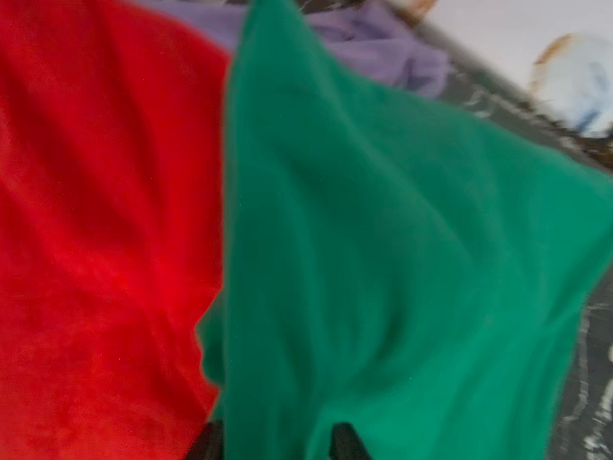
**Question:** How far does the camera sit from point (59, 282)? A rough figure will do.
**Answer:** Maybe 13 cm.

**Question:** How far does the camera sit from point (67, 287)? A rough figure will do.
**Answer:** Maybe 13 cm.

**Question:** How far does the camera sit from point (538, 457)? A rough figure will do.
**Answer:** Maybe 19 cm.

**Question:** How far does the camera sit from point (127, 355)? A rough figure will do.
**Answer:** Maybe 14 cm.

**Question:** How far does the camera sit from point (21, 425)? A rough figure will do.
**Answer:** Maybe 13 cm.

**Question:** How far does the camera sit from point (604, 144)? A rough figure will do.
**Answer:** Maybe 25 cm.

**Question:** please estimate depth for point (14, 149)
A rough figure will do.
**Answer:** About 11 cm.

